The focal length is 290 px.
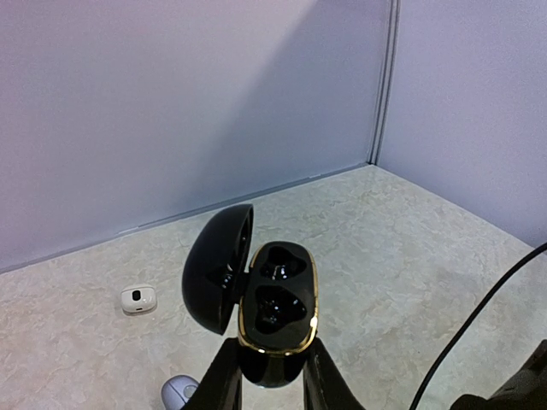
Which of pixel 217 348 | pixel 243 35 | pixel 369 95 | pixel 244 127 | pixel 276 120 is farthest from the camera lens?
pixel 369 95

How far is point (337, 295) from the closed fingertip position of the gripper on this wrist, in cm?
36.0

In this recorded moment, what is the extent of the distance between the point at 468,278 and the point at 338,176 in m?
0.463

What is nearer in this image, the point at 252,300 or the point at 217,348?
the point at 252,300

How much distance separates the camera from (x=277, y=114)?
0.666 m

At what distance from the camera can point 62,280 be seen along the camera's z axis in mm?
396

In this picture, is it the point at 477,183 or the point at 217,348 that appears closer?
the point at 217,348

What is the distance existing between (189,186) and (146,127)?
162 mm

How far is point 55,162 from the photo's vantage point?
1.358 feet

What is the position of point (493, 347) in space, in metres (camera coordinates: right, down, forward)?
(0.336, 0.221, 0.314)

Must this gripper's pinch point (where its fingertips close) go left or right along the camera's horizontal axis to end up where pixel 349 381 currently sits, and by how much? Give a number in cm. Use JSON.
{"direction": "right", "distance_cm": 9.4}

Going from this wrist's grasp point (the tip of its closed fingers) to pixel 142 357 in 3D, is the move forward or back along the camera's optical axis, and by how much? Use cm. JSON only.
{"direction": "forward", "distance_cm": 21.4}

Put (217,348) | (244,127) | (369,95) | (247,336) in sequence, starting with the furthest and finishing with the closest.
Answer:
(369,95) → (244,127) → (217,348) → (247,336)

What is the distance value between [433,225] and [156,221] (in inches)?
24.57

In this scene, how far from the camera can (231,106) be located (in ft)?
1.923

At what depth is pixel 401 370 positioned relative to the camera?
305 millimetres

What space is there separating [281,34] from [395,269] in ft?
1.770

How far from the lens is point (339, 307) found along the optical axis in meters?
0.405

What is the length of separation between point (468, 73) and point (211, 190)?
759 mm

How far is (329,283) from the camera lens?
1.474 ft

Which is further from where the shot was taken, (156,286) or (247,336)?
(156,286)

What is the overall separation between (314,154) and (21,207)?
2.361 feet

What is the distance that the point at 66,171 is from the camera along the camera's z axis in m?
0.433

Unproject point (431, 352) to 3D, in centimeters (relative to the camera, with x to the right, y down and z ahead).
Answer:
(22.1, 20.9, 32.5)

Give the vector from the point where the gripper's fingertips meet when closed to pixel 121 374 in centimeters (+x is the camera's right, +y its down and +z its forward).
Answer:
(-18.2, 15.8, 18.7)

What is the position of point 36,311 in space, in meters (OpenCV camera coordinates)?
(-0.366, 0.171, 0.329)

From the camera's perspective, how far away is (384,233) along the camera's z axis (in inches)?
22.72
